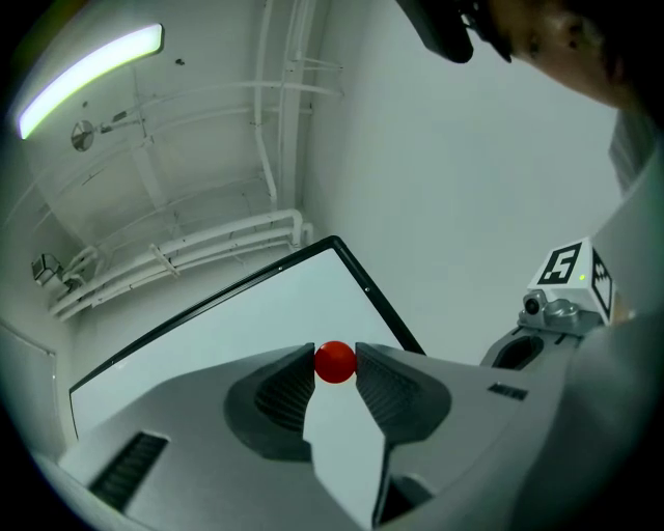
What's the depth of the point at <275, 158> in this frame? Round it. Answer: Around 5 feet.
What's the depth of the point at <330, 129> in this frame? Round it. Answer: Around 4 feet.
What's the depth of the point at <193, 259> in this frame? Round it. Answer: Around 4 feet.
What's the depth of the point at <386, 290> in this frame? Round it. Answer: Around 4 feet.
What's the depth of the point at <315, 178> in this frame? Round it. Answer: Around 6 feet.
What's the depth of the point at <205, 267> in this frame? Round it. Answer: Around 5 feet.
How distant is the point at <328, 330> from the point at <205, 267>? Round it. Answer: Roughly 6 feet.
